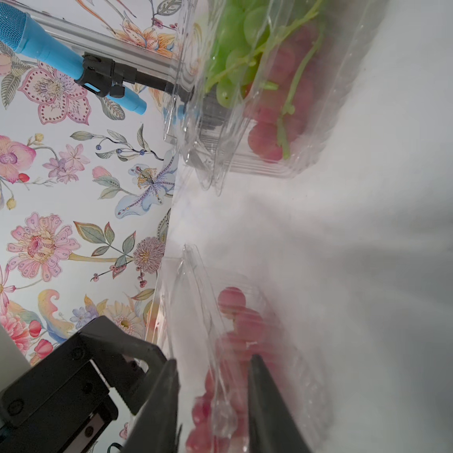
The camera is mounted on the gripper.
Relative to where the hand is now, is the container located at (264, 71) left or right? right
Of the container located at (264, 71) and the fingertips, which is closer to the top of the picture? The container located at (264, 71) is nearer the top of the picture than the fingertips.
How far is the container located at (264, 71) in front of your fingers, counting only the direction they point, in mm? 80 millimetres or so.
